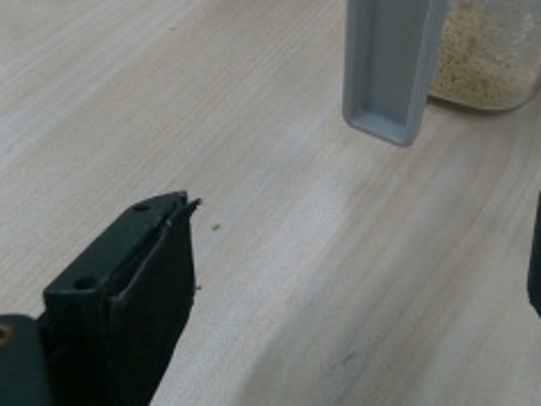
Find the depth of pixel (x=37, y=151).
182 millimetres
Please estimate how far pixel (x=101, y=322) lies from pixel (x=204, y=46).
153 millimetres
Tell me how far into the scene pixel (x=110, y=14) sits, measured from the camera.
216 millimetres
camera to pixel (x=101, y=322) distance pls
68 millimetres
